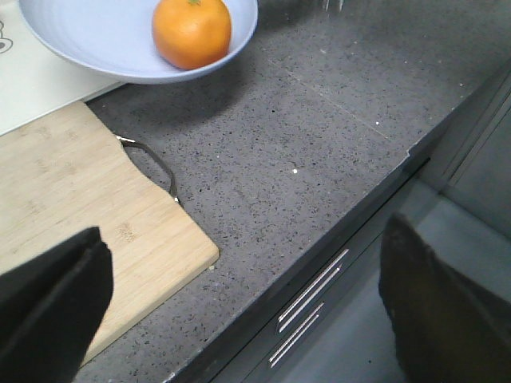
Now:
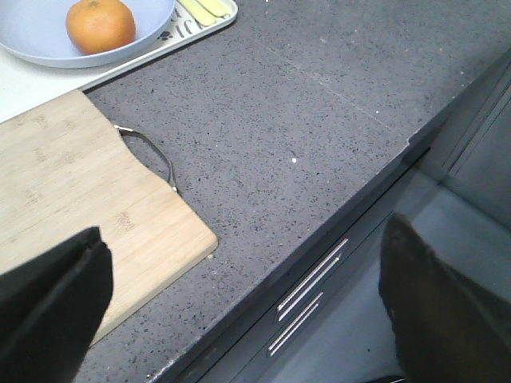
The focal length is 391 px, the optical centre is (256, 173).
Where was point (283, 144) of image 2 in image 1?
[284, 155]
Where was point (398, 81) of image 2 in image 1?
[397, 93]
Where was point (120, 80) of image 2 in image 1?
[123, 91]
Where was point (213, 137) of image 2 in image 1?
[214, 148]
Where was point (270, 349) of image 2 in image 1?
[270, 360]
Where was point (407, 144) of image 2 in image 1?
[407, 155]
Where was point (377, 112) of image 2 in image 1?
[377, 124]
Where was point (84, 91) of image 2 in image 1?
[86, 102]
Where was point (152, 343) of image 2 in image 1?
[153, 356]
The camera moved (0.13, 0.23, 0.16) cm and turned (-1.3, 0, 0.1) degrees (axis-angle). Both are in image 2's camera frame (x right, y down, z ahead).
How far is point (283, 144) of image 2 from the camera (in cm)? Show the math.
In image 1: (284, 155)
Lens distortion: small
Without the rotation = (284, 155) rotated by (1.3, 0, -0.1) degrees = (284, 146)
Parallax in y = 146 - 144 = 2 px, too small to triangulate
Estimated depth ≈ 40.4 cm
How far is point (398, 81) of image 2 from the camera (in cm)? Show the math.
In image 1: (397, 93)
Lens distortion: small
Without the rotation = (397, 93) rotated by (1.3, 0, -0.1) degrees = (398, 83)
Parallax in y = 83 - 81 = 2 px, too small to triangulate
Estimated depth ≈ 46.6 cm
